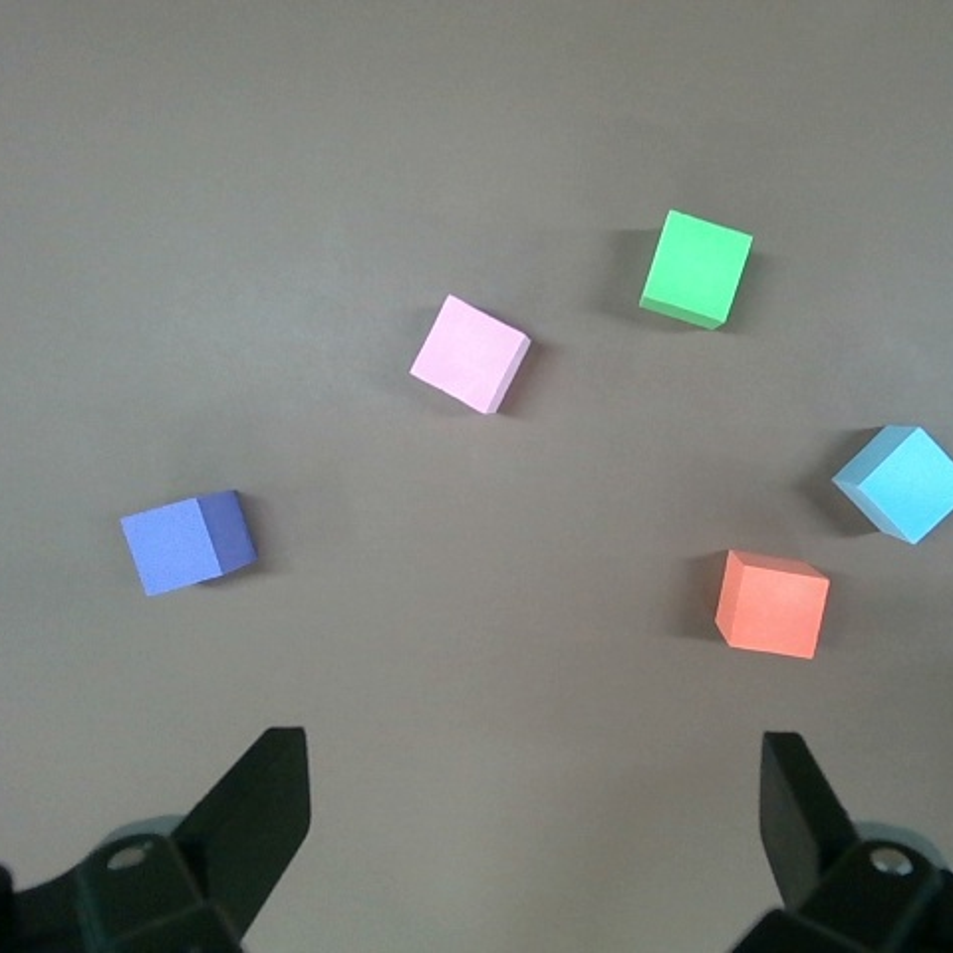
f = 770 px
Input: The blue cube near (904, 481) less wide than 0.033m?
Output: no
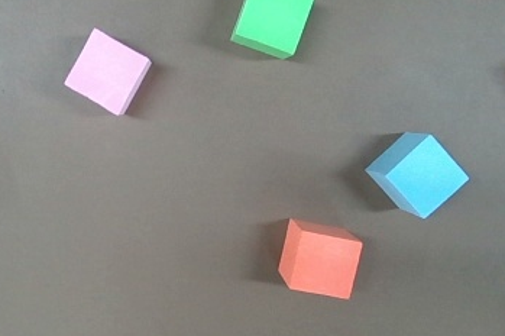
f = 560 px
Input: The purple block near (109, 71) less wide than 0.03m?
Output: no
